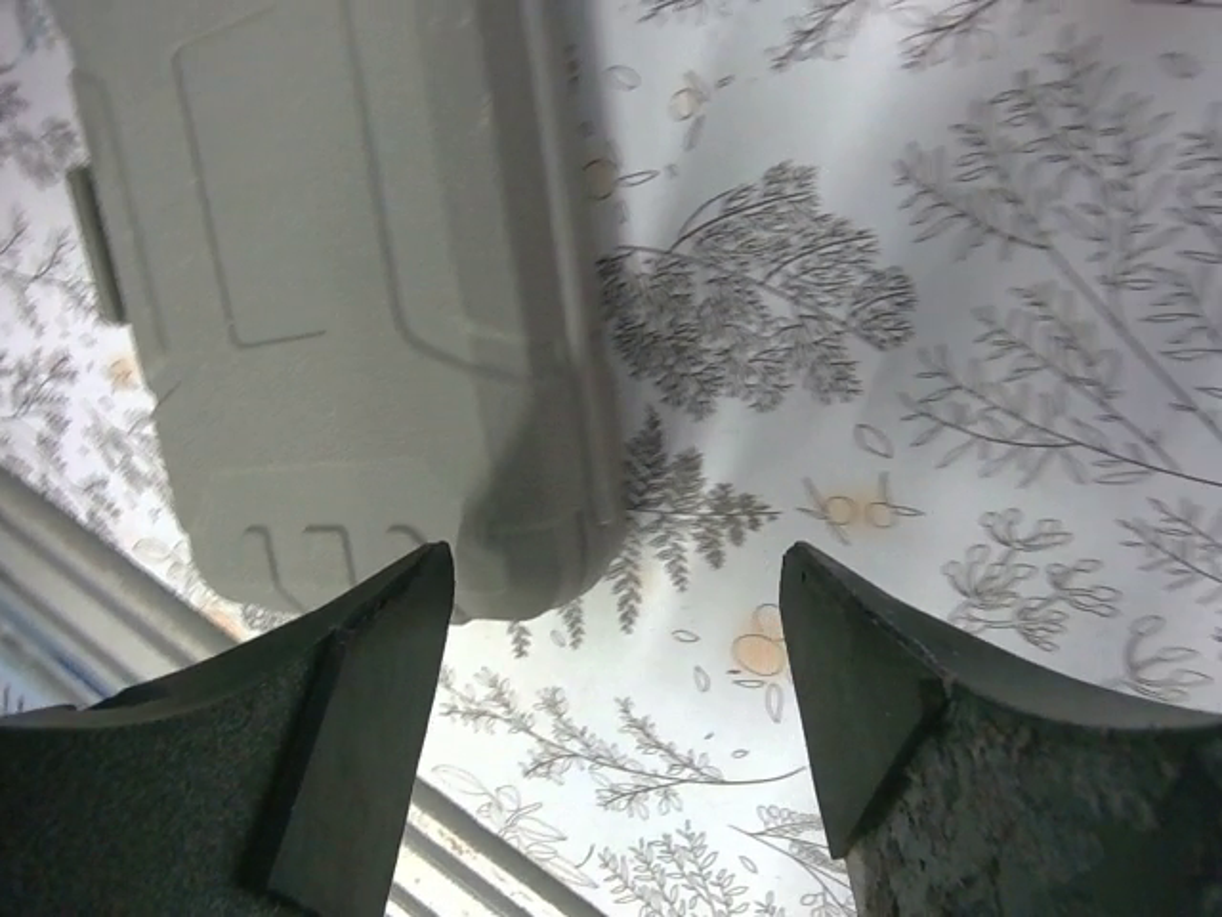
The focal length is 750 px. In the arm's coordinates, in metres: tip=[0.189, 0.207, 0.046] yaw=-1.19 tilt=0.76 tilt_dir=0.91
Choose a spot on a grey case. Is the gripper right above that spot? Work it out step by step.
Grey case: pixel (329, 199)
Spot straight below the gripper: (688, 507)
Offset right in the image ≈ -0.060 m
Offset up in the image ≈ 0.070 m
Image right, in the arm's axes = (cos(yaw), sin(yaw)) = (cos(-1.19), sin(-1.19)) = (0.372, -0.928)
Image up, in the arm's axes = (-sin(yaw), cos(yaw)) = (0.928, 0.372)
Move = offset right × image right + offset up × image up = -0.060 × (0.372, -0.928) + 0.070 × (0.928, 0.372) = (0.043, 0.082) m
New position = tip + move = (0.189, 0.207) + (0.043, 0.082) = (0.232, 0.289) m
Length of the move = √(0.043² + 0.082²) = 0.093 m
Lined up (within 0.02 m)? 0.093 ≥ 0.02, so no
